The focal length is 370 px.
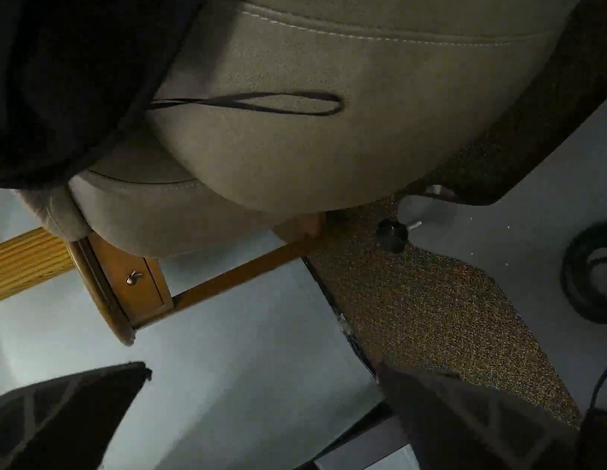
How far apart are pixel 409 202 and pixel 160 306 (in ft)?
1.709

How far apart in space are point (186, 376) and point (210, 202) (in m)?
0.847

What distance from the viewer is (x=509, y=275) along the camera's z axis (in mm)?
527

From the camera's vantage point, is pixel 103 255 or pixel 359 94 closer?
pixel 359 94

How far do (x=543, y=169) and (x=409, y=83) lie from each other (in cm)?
31.8

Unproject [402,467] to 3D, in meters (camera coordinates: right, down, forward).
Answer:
(0.317, 0.705, 1.037)

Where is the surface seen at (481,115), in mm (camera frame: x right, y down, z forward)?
(137, -92, 284)

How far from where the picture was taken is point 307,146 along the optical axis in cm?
24.2

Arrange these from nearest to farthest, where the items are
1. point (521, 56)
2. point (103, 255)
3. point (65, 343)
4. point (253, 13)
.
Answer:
point (253, 13), point (521, 56), point (103, 255), point (65, 343)

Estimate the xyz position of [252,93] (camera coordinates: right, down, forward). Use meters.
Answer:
(-0.028, -0.081, 0.209)

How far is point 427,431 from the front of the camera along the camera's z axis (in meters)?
0.085

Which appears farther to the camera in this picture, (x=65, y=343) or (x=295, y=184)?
(x=65, y=343)

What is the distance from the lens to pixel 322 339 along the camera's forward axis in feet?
3.886

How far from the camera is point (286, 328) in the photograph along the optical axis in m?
1.173

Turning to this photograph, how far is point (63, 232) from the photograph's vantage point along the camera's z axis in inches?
15.25

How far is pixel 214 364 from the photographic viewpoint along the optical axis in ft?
3.465

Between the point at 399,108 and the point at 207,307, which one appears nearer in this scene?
the point at 399,108

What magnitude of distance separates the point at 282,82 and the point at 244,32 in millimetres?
33

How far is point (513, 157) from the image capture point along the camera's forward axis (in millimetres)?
556

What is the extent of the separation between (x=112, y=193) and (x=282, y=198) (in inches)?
6.09

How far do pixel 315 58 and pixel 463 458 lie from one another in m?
0.182

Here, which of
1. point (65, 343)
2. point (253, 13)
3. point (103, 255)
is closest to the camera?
point (253, 13)

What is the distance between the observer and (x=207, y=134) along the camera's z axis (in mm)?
242
